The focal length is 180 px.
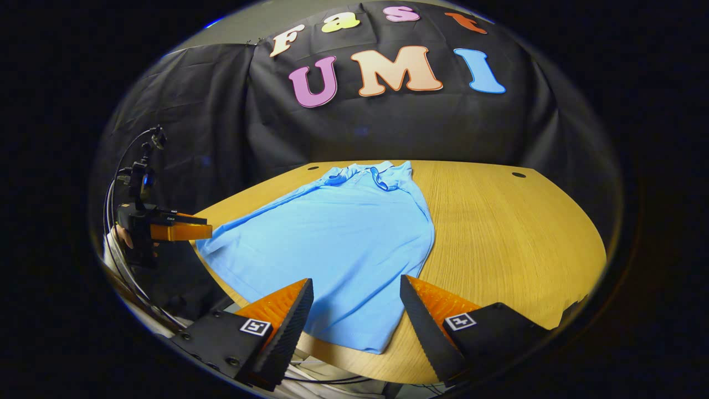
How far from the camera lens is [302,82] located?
662mm

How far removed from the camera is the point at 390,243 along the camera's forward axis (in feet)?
0.80

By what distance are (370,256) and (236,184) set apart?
0.95m

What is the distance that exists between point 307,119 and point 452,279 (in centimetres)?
92.8

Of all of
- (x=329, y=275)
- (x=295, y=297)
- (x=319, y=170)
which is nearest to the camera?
(x=295, y=297)

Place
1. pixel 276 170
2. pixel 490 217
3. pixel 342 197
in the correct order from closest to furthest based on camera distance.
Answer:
pixel 490 217, pixel 342 197, pixel 276 170

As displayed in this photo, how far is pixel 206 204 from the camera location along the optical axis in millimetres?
652

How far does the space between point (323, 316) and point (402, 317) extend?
0.246 feet

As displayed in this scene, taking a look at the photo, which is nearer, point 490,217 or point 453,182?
point 490,217

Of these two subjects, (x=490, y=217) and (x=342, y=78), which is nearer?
(x=490, y=217)

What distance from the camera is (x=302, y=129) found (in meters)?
0.83

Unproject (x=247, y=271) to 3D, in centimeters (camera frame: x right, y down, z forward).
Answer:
(-15.4, 11.0, 20.1)

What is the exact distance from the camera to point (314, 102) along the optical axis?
71.3 cm

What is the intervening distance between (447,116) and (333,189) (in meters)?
0.57

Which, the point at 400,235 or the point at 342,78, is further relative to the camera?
the point at 342,78

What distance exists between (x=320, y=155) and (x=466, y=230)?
2.666 ft

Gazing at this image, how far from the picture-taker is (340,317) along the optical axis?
0.13m

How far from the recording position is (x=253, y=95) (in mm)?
758

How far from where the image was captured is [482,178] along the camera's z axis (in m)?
0.43

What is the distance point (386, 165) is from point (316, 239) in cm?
43.5

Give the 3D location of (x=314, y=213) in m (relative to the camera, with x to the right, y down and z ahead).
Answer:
(-0.083, 0.020, 0.360)

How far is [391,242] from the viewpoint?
0.24m

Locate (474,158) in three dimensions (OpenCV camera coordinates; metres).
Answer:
(0.506, -0.222, 0.596)
